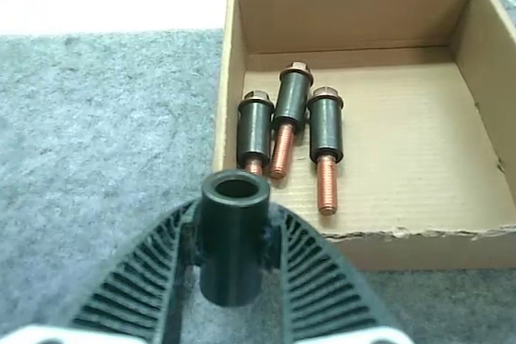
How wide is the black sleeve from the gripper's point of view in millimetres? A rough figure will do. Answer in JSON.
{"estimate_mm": 19}
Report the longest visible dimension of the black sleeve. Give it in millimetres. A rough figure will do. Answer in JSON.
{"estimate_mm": 38}
